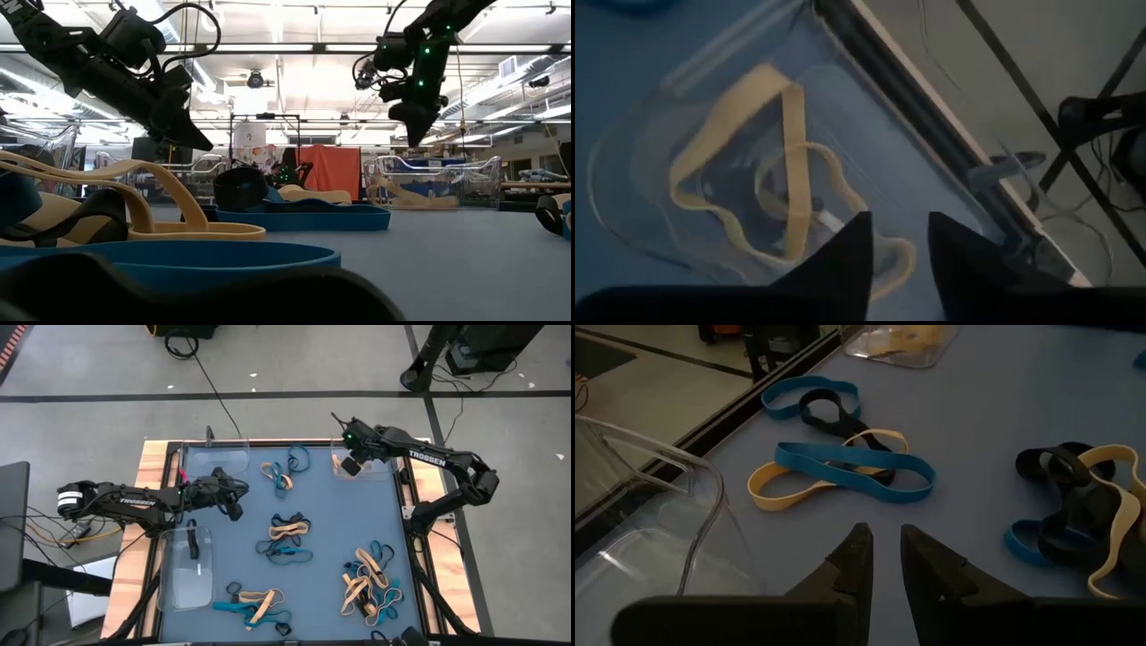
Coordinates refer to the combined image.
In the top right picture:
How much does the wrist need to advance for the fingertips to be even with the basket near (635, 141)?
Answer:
Approximately 9.0 centimetres
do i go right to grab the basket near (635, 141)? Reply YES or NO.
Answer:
NO
